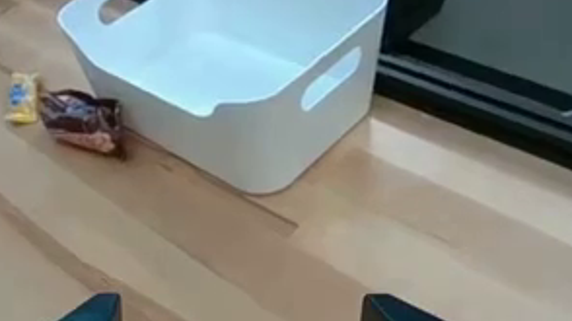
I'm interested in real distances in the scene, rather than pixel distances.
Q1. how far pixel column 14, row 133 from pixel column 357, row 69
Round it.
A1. Around 0.26 m

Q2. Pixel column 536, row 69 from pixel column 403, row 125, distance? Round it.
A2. Around 1.55 m

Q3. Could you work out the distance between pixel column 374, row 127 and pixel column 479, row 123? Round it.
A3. Around 0.06 m

